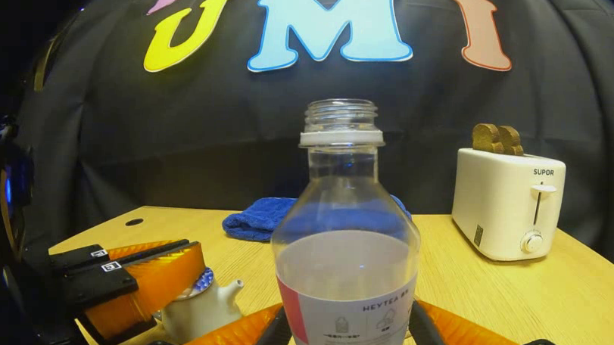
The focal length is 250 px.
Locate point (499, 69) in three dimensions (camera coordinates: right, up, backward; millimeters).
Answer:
(399, 284, -357)

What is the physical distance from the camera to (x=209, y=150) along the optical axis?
52.6 centimetres

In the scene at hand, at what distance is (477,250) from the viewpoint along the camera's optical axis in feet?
0.833

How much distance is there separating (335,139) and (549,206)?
0.291m

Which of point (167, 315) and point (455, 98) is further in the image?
point (455, 98)

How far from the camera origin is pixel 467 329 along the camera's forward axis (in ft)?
0.229

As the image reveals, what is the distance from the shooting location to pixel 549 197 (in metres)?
0.170

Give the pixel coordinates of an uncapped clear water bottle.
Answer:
(344,258)

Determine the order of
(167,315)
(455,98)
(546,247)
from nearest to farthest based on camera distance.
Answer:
(167,315), (546,247), (455,98)

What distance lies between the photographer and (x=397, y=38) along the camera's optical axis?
0.400 metres

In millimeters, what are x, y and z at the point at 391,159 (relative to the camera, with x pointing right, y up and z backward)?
(160, 31, -439)

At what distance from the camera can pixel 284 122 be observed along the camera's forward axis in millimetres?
471

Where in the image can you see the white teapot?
(200, 312)

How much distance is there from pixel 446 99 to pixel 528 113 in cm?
21.5

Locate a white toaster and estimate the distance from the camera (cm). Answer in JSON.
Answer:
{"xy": [506, 201], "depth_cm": 20.2}

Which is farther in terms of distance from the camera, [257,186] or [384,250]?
[257,186]

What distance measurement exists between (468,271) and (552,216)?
0.140m

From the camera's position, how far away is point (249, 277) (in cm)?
25.5

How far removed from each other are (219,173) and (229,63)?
0.945 ft

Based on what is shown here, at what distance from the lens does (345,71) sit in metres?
0.431
